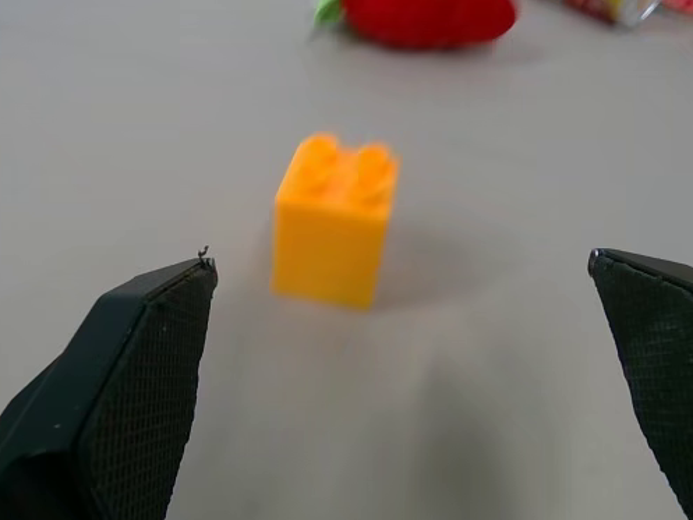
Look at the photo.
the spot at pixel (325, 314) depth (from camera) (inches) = 6.5
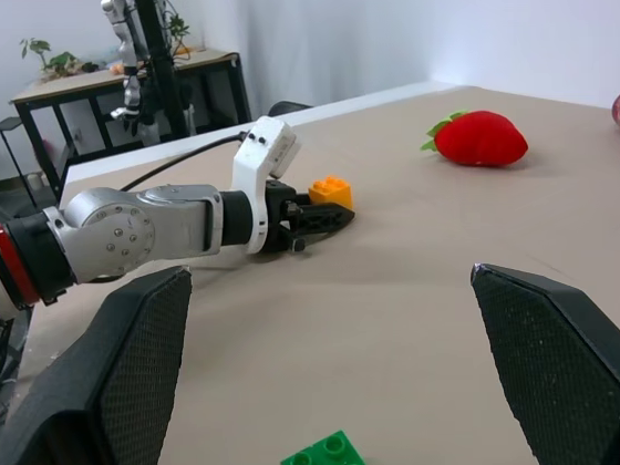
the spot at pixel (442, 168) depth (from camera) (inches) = 20.9
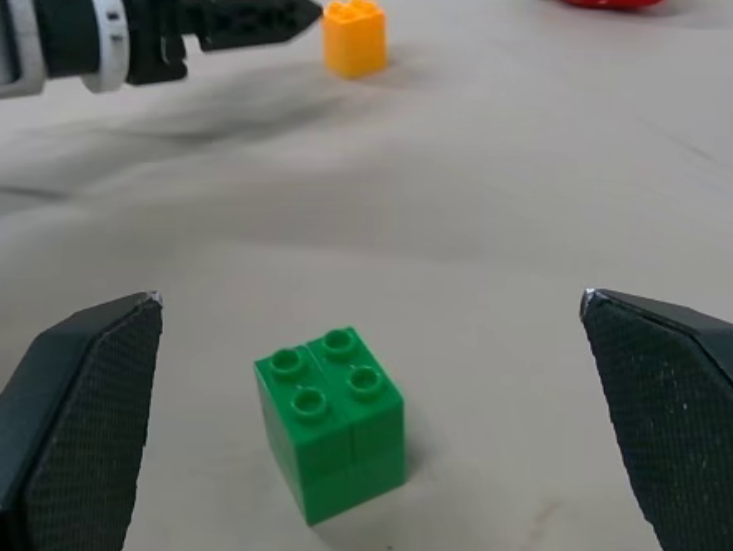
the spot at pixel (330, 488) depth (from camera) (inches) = 7.1
